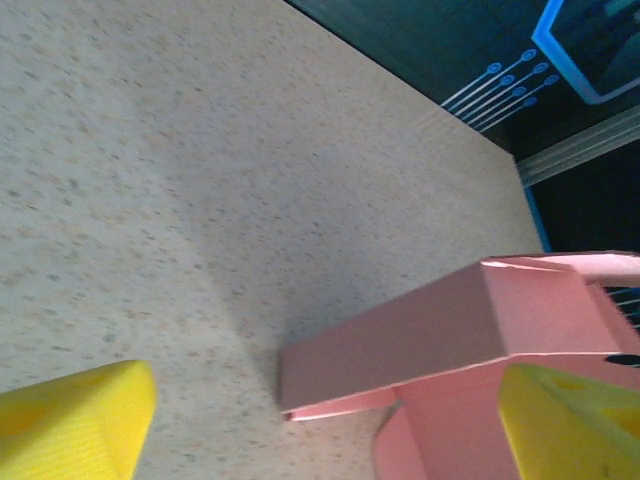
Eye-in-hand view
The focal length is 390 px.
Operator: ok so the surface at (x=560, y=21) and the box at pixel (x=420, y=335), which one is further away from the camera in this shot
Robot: The surface at (x=560, y=21) is further away.
